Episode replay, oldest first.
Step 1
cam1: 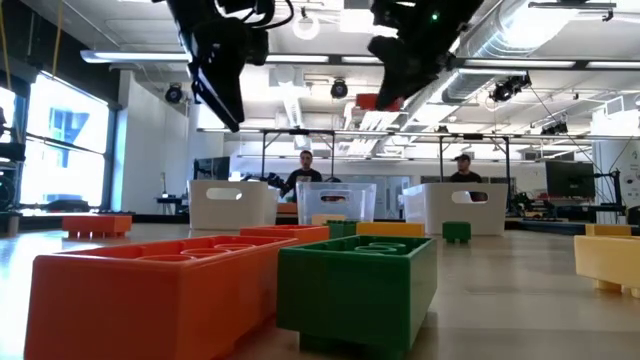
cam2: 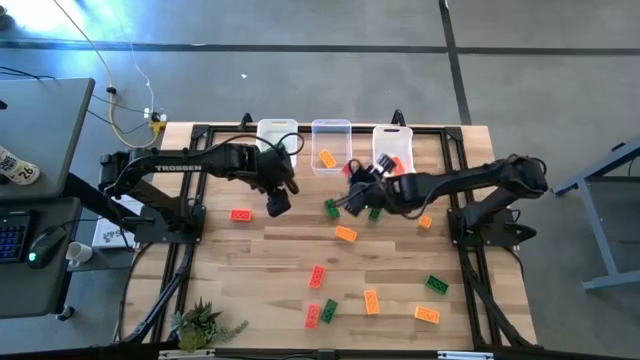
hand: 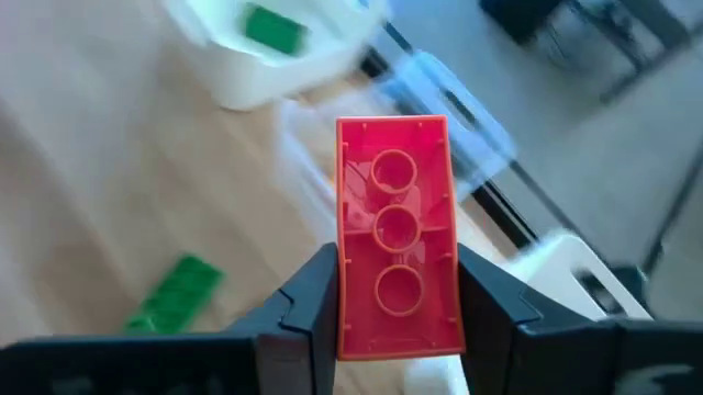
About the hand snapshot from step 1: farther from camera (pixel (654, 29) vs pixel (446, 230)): pixel (654, 29)
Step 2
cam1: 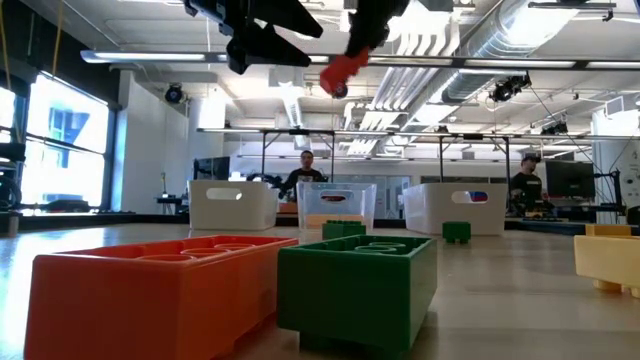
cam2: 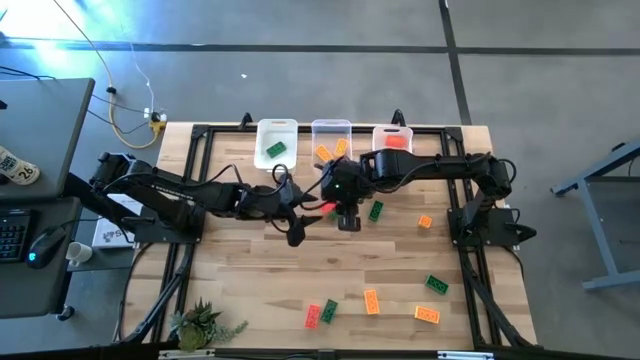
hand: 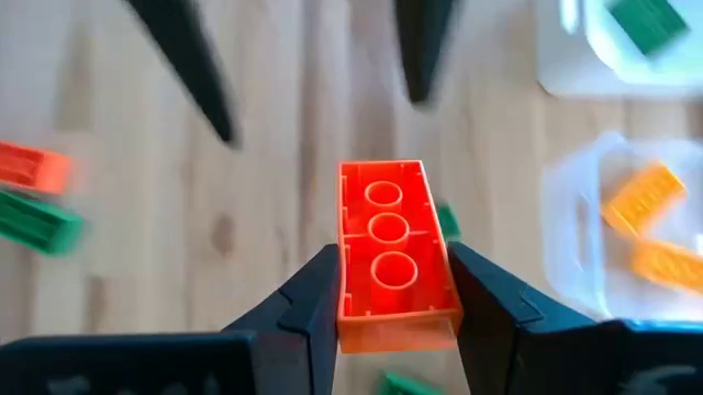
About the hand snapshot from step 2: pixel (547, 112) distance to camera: 13.2 inches
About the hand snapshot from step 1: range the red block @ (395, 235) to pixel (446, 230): 0.5 inches
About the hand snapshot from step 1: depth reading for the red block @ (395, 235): 3.7 inches
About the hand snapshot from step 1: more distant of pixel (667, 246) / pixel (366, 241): pixel (667, 246)
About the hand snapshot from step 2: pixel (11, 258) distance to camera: 11.7 inches
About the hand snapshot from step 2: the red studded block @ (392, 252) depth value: 3.8 inches
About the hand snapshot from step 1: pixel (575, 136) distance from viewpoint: 87.0 inches
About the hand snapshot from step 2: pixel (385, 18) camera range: 13.0 inches
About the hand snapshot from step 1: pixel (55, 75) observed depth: 11.5 inches
